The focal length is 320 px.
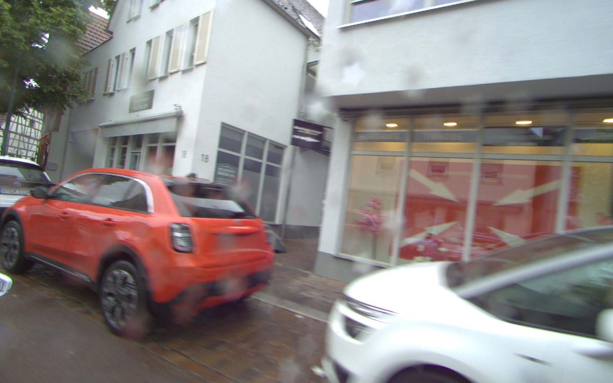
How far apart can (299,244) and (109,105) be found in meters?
9.32

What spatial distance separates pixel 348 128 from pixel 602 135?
12.8ft

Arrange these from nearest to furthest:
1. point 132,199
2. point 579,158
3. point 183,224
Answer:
point 183,224
point 132,199
point 579,158

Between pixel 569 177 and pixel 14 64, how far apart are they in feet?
48.6

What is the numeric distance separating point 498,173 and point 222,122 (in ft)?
22.6

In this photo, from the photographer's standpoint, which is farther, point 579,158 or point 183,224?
point 579,158

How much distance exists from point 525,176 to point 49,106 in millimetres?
14354

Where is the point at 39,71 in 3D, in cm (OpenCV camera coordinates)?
(-896, -414, 1052)

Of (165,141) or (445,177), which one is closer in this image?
(445,177)

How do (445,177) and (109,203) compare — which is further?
(445,177)

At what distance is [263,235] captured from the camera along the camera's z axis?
12.6ft

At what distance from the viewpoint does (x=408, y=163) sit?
569 centimetres

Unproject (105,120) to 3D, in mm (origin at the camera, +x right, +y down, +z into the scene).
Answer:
(-8091, -3078, 12610)

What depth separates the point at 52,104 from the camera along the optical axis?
11.2m

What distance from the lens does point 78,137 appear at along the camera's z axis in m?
15.7

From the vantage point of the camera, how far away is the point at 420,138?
5738mm

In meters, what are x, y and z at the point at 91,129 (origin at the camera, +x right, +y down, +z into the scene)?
(-9.35, -2.95, 13.59)

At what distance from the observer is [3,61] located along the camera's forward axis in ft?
32.6

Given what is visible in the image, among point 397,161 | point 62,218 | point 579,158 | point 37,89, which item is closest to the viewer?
point 62,218

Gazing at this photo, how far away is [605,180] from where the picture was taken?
16.5ft

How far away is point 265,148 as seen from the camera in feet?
33.7

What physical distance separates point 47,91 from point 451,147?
480 inches

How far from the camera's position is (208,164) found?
28.4 ft
